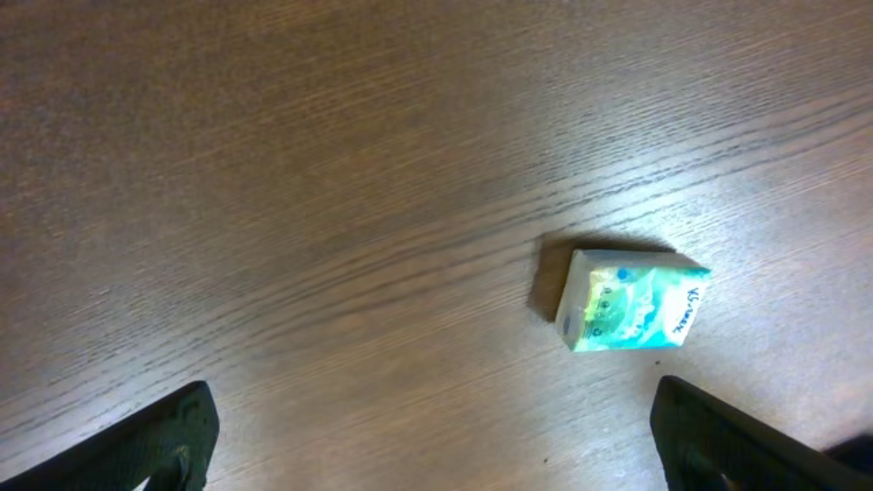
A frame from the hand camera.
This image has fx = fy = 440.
does the gripper need to shift right to line up with the green Kleenex pack at pixel <632, 298>
Write 1 for yes and 0 for no.
1
Please estimate how far the green Kleenex pack at pixel <632, 298> lies ahead of the gripper tips along its pointing axis. Measure in millimetres. Roughly is fine.
About 125 millimetres along the axis.
